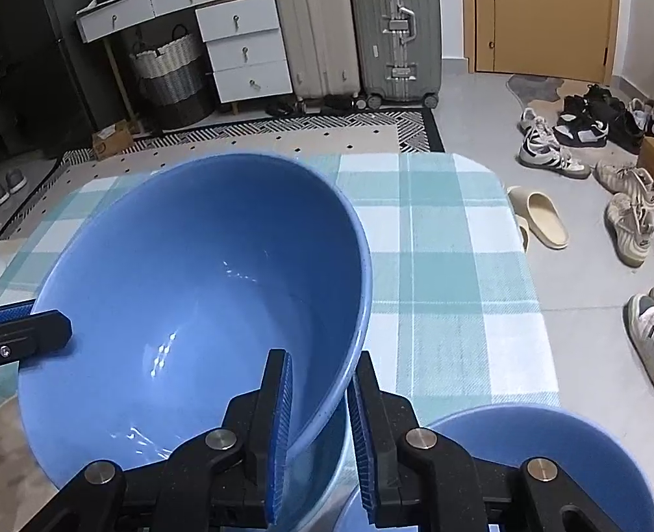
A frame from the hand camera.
Pixel (286, 304) is how far from pixel (46, 439)?
A) 2.5 inches
B) 5.2 inches

B) 5.2 inches

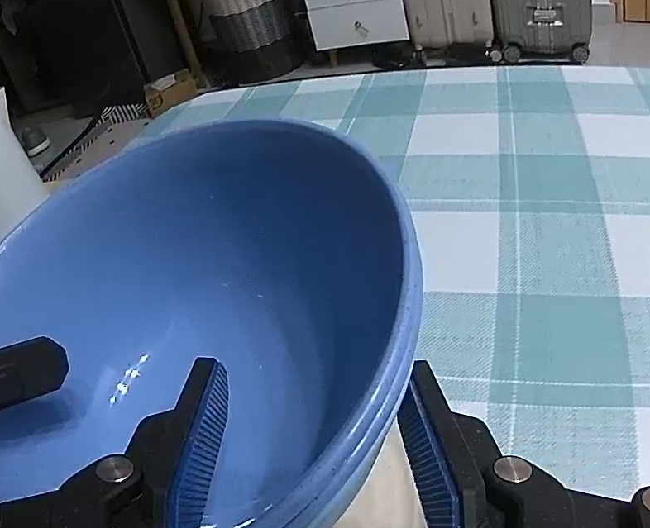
Pixel (134, 46) is how far from pixel (86, 23)?
A) 11.2 inches
B) 7.9 inches
C) 15.9 inches

A) 11.2 inches

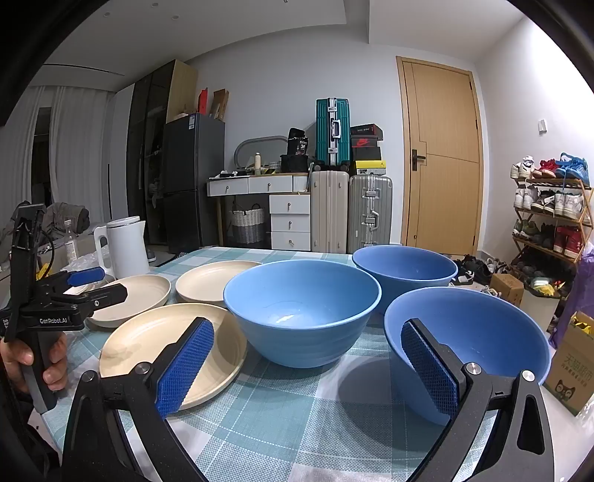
Pixel (304, 221) is how far from pixel (156, 143)?
A) 140.4 inches
B) 34.1 inches
C) 54.7 inches
D) 87.7 inches

D) 87.7 inches

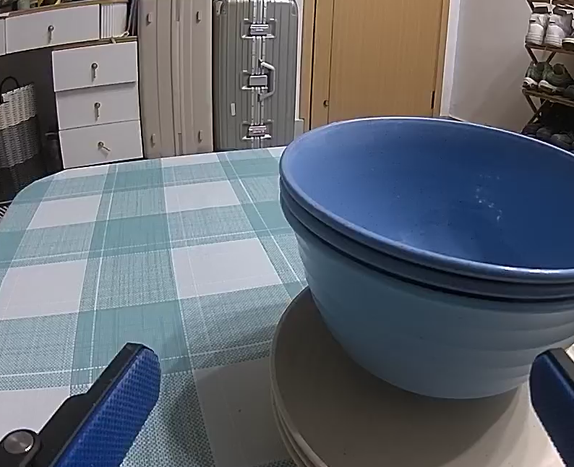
Pixel (331, 390) is how far from pixel (92, 37)?
A) 52.6 inches
B) 34.3 inches
C) 80.7 inches
D) 22.4 inches

C) 80.7 inches

